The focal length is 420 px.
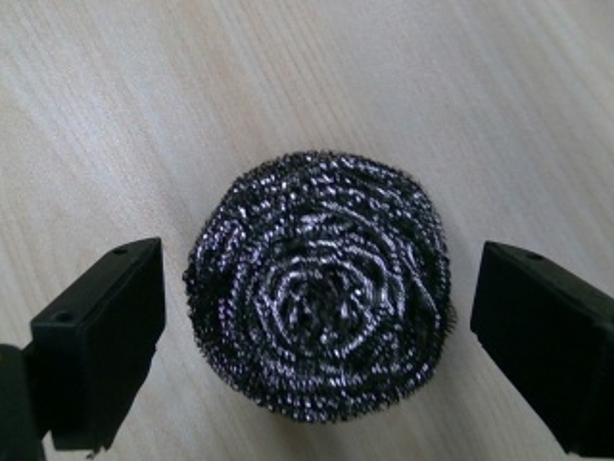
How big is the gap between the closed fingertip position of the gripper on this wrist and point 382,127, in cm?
4.2

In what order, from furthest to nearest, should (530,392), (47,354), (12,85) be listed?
(12,85)
(530,392)
(47,354)

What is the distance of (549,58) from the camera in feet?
0.393

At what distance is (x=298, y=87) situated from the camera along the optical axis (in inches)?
4.71

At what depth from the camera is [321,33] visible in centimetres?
11.9

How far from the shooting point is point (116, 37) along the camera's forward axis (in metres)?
0.118

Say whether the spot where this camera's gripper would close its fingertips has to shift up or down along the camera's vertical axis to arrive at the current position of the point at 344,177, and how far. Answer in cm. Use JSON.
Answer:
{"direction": "up", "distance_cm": 1.7}

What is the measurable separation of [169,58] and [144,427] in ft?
0.361

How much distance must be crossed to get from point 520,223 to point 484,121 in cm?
3.0

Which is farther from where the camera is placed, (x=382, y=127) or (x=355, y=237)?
(x=382, y=127)

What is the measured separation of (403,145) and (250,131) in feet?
0.144

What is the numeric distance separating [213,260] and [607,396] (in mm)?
70

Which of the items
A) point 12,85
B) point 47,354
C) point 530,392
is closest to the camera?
point 47,354

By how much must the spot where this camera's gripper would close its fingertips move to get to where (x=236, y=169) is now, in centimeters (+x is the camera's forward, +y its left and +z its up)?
(0.7, 2.1, 2.4)

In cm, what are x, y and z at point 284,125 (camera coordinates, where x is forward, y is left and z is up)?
(12.0, 0.6, 3.0)

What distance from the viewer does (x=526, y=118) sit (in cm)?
12.0

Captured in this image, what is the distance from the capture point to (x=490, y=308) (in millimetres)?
90

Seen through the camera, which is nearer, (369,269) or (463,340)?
(369,269)

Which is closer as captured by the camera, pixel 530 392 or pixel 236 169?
pixel 530 392

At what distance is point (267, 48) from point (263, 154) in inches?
1.19

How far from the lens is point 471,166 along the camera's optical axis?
4.75 inches

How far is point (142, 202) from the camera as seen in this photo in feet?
0.394

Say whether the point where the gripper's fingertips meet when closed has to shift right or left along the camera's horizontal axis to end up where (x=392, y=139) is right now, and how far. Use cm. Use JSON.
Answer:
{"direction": "right", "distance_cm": 2.3}

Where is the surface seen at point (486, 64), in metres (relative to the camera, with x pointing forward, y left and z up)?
(0.120, -0.050, 0.046)

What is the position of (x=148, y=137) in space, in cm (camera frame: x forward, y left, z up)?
(11.9, 4.7, 2.7)

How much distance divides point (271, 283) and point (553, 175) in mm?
88

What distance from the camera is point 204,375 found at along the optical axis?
122mm
